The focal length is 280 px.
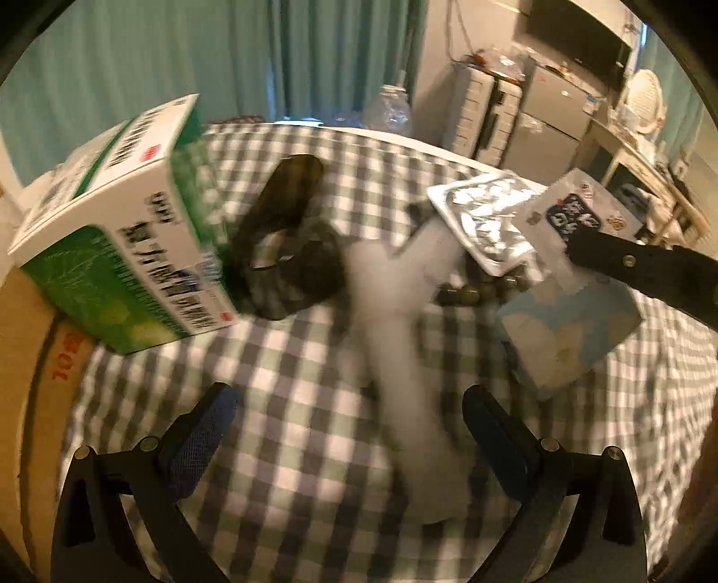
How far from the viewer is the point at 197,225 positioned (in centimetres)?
7.4

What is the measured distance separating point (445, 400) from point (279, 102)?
6.393 ft

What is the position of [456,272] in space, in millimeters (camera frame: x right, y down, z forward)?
(59, -18, 144)

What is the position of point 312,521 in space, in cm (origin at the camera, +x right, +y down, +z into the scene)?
(-1.4, 8.3, 8.2)

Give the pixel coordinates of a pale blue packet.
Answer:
(570, 328)

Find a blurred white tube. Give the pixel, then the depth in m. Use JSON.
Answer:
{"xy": [404, 381], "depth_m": 0.113}

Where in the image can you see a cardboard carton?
[27, 381]

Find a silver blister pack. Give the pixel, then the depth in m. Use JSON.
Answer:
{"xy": [480, 215], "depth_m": 0.156}

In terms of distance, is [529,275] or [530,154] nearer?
[529,275]

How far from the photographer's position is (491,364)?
120 mm

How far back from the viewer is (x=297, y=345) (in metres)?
0.12

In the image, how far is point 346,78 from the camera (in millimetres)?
1256

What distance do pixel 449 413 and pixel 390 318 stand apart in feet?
0.17

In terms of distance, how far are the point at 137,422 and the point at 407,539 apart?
0.13m

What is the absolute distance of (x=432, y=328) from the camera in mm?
128

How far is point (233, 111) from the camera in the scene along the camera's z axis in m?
1.13

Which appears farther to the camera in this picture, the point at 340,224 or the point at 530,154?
the point at 530,154

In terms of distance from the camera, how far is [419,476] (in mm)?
91

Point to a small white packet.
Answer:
[566,211]

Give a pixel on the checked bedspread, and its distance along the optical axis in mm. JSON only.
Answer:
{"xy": [278, 359], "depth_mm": 116}

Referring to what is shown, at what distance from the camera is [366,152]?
185 millimetres

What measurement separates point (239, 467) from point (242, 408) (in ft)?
0.08

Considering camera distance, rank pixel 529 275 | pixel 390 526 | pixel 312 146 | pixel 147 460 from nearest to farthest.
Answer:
pixel 147 460 < pixel 390 526 < pixel 529 275 < pixel 312 146
